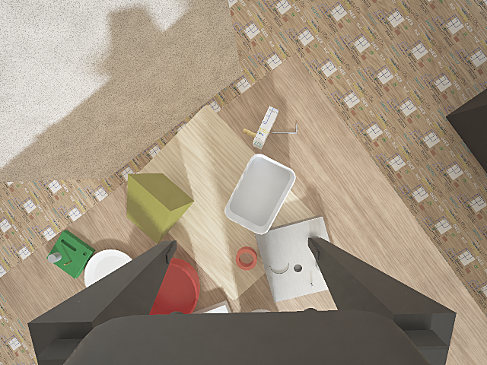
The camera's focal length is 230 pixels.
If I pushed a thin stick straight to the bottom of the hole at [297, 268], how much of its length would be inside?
1.5 cm.

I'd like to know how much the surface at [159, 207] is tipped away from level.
44 deg.

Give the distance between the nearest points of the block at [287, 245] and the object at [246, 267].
1.0 cm.

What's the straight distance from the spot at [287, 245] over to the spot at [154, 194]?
28.9 cm.

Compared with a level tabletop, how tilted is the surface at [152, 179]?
90 deg.

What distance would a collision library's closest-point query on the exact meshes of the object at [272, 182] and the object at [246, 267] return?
5.1 cm.

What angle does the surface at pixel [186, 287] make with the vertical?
90 deg.

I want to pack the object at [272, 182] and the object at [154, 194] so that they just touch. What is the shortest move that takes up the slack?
8.0 cm.

